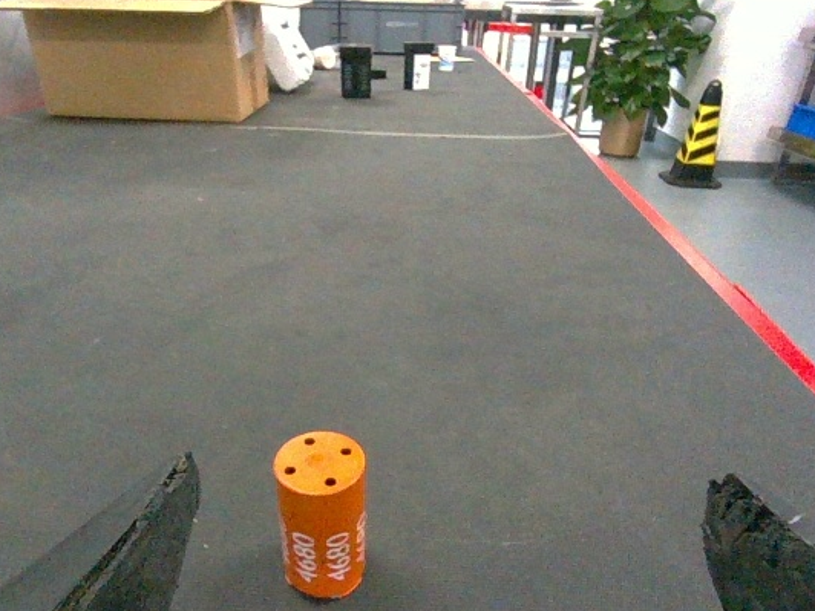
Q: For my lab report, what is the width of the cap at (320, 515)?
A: The cap at (320, 515) is approximately 4.4 cm in width.
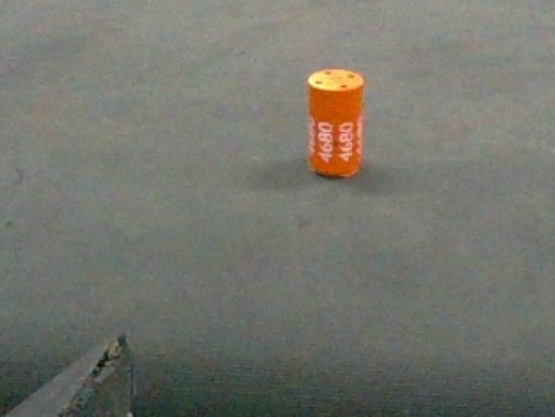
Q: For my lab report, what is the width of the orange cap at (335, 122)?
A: The orange cap at (335, 122) is approximately 4.4 cm in width.
